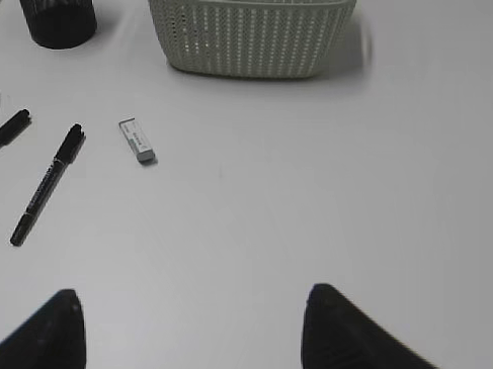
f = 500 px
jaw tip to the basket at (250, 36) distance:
41.1 centimeters
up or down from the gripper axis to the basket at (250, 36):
up
